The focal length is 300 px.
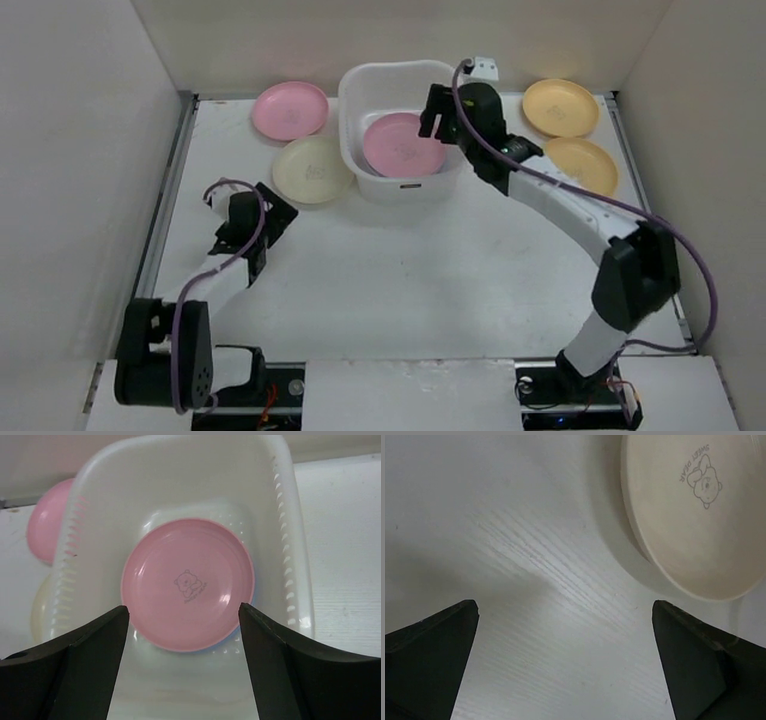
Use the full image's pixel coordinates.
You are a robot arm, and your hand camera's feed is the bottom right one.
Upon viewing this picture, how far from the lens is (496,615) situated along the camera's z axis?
178mm

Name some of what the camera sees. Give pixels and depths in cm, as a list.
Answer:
- cream plate (710, 493): 25.0 cm

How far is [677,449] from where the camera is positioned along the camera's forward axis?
22.8 centimetres

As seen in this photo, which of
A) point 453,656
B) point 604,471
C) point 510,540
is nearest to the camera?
point 453,656

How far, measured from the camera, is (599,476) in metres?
0.201

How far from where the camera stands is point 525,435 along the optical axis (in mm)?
175

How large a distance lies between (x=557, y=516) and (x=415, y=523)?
0.080 m

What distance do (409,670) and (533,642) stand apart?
0.106 meters

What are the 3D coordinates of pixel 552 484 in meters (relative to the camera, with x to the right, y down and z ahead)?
(-0.014, -0.057, 0.186)

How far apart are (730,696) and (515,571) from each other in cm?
13.3

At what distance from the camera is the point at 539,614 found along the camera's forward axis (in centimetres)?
19.1

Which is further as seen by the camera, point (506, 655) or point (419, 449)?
point (506, 655)

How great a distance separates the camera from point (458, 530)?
0.536 ft

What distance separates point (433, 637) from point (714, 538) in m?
0.237

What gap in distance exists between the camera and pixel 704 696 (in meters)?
0.091

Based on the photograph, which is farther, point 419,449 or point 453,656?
point 419,449

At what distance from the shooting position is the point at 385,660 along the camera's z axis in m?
0.078

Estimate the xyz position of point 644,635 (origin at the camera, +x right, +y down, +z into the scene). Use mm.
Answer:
(54, 46, 236)
